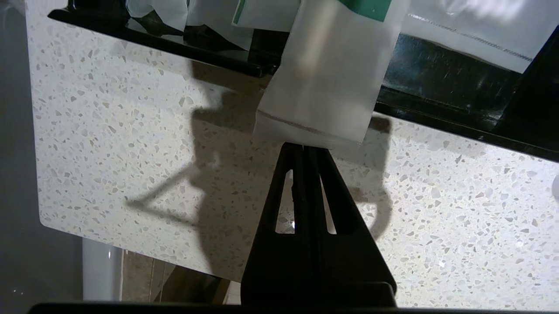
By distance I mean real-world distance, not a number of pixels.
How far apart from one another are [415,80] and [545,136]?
0.193 feet

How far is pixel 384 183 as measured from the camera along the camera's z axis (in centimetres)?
17.5

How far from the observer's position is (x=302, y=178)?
10.7 cm

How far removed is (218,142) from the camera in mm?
177

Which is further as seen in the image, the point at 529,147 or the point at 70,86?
the point at 70,86

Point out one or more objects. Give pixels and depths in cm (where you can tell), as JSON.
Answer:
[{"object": "speckled stone counter", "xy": [109, 144], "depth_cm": 18.5}, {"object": "pull-out drawer", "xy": [436, 87], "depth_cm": 14.1}, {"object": "cream paper-wrapped stick", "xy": [322, 82]}]

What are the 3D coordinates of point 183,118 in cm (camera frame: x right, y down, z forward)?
(-6.0, -2.6, 17.3)

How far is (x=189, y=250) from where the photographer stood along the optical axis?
20.8 cm

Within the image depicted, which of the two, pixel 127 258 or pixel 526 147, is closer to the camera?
pixel 526 147

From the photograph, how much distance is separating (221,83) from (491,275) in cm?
21.6

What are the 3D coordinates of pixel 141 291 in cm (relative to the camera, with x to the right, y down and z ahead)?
(-29.4, 27.6, 59.1)

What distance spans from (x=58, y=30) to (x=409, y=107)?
19.4 centimetres

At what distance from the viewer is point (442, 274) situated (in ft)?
0.633

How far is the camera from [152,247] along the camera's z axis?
21.2 cm

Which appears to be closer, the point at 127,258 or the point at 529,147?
the point at 529,147

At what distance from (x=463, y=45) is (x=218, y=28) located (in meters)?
0.112

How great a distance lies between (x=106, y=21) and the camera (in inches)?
4.59

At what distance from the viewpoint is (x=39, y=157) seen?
0.638 feet
